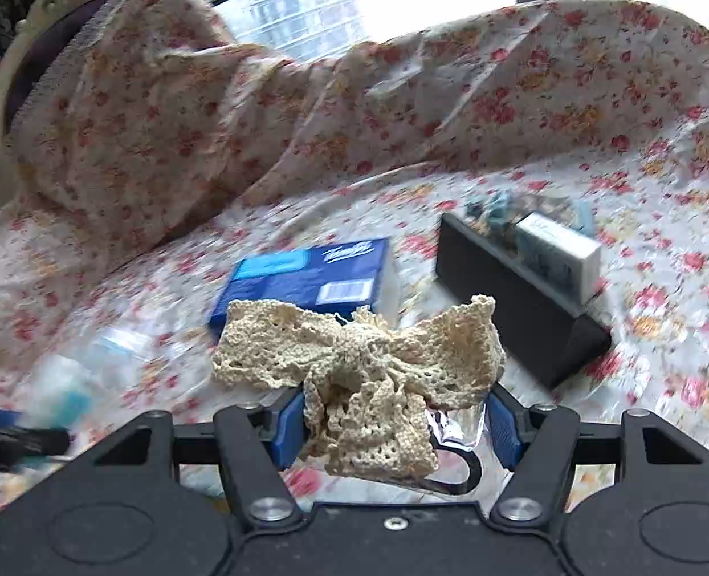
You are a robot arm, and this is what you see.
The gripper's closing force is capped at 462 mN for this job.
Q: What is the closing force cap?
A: The closing force is capped at 462 mN.
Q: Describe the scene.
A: A black gripper with blue pads is holding a crocheted bow above a floral-patterned cloth. A blue packet, a dark open box and a small white box lie on the cloth. The left side is blurry, and part of a building shows at the top.
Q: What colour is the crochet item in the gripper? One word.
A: Cream
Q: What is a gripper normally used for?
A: Grasping and holding objects.
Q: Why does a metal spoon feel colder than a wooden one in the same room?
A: Metal conducts heat away from your hand faster than wood does.
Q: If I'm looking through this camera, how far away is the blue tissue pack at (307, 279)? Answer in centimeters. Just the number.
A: 34.9
